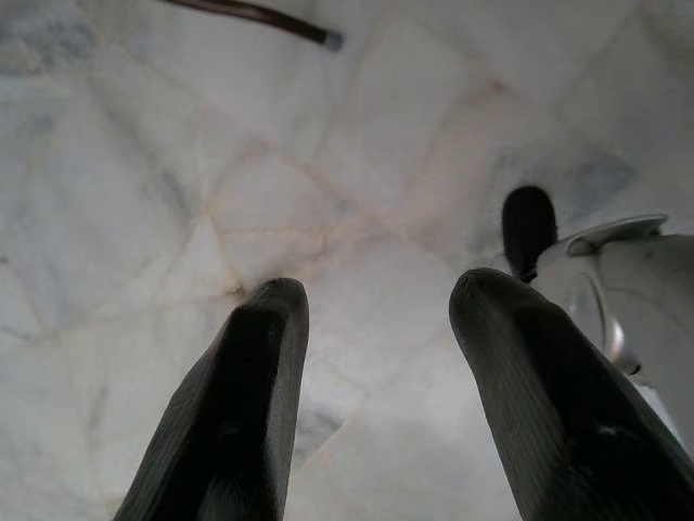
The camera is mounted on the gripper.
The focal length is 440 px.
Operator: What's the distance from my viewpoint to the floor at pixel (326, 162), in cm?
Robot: 66.9 cm
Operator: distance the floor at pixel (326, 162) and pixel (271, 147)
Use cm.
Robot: 9.2 cm
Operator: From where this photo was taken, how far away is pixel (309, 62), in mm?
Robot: 664 mm
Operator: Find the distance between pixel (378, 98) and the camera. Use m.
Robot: 0.649 m
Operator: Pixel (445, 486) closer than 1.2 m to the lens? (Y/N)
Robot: Y
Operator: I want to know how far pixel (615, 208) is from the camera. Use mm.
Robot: 608 mm
